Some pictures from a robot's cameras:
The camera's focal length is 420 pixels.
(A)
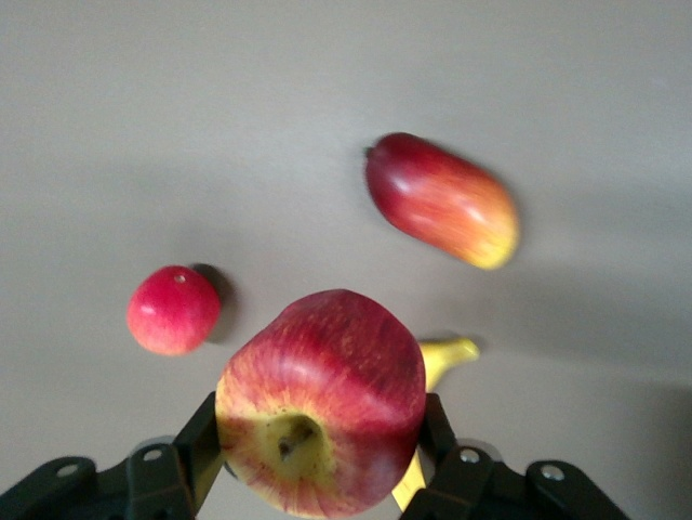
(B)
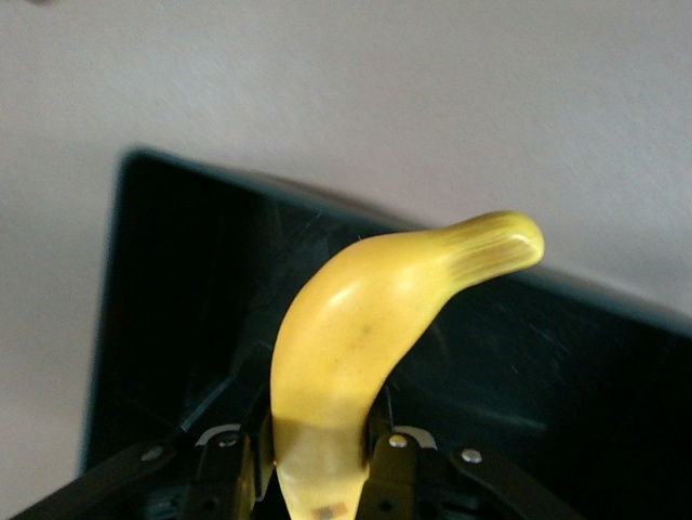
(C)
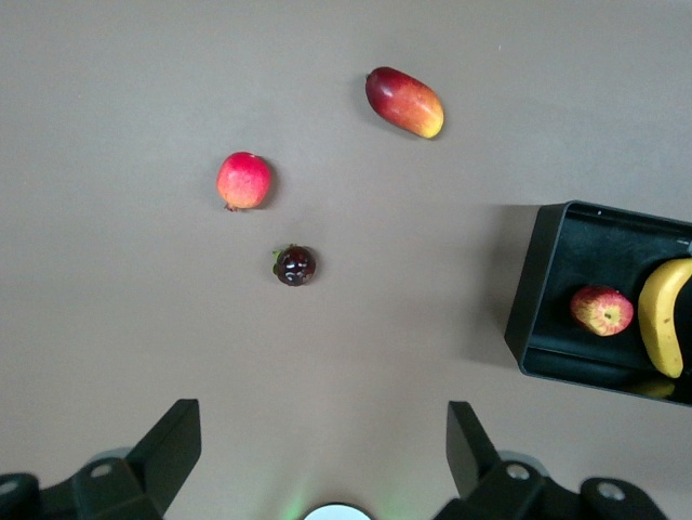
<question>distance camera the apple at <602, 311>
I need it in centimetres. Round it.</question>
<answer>59 centimetres.</answer>
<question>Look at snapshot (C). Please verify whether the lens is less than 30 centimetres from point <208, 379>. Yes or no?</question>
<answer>No.</answer>
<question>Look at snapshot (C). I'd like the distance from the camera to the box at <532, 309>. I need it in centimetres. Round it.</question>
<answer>56 centimetres.</answer>
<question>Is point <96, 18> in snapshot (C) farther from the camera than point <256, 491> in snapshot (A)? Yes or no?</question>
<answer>Yes.</answer>
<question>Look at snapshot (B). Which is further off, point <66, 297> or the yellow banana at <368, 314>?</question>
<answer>Point <66, 297>.</answer>
